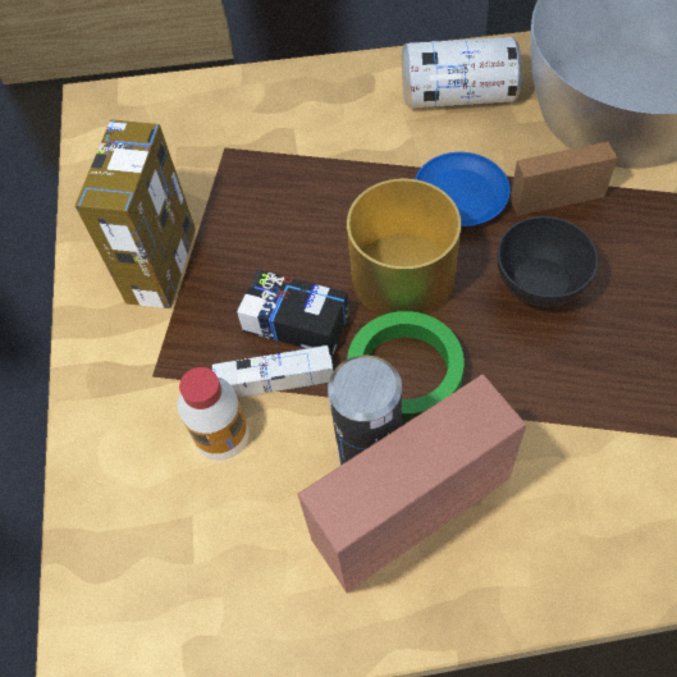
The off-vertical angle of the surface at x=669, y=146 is 14 degrees.
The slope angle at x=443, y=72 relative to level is 45 degrees.
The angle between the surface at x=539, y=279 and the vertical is 90 degrees.
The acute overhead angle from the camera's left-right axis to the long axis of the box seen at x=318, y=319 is 19 degrees.
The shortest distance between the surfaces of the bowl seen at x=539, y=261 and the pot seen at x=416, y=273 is 3.7 cm.
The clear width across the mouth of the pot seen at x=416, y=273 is 9.5 cm.
